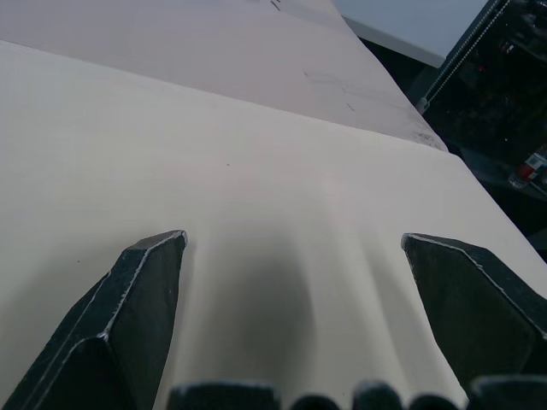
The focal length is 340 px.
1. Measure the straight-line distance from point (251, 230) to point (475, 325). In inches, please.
3.0 in
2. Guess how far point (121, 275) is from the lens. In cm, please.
6.7 cm
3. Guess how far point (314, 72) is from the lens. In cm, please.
27.5 cm
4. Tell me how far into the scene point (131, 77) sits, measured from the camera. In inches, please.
6.8 in
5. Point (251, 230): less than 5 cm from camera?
no
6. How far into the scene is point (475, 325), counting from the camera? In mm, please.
71 mm
